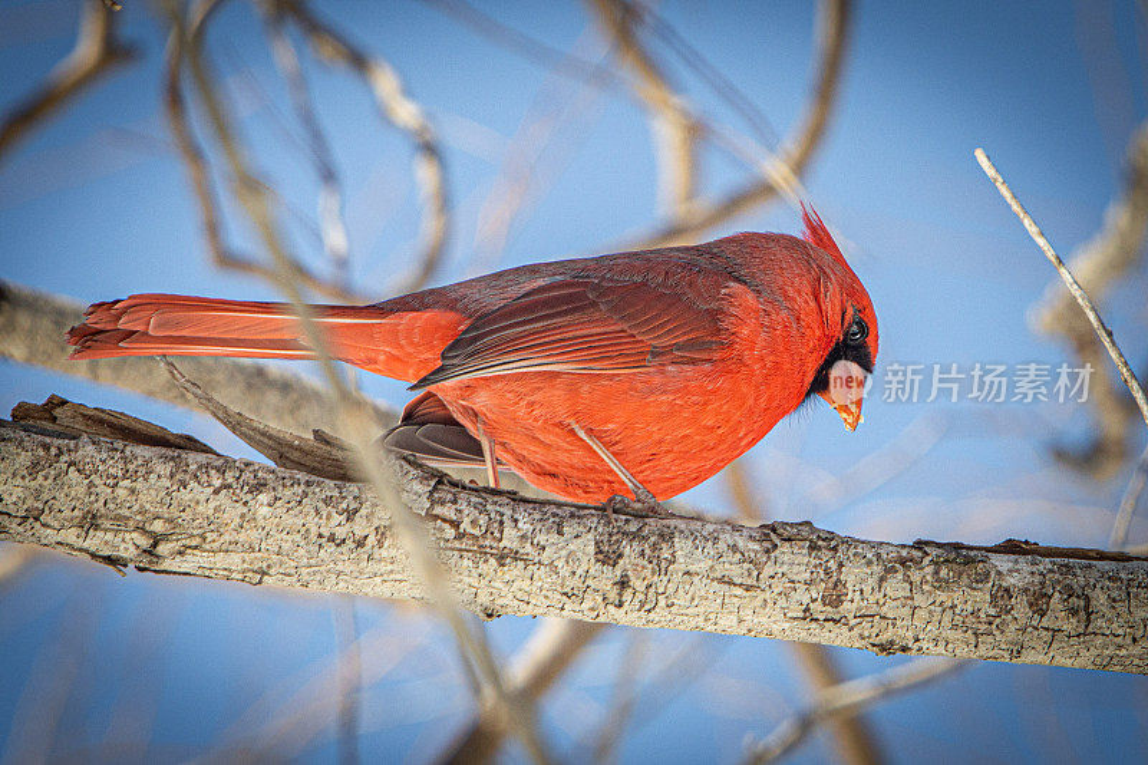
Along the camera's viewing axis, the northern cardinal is 311 millimetres out.
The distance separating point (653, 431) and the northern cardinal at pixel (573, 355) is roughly 27 millimetres.
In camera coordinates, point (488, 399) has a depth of 316 millimetres.
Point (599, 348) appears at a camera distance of 314 millimetres.
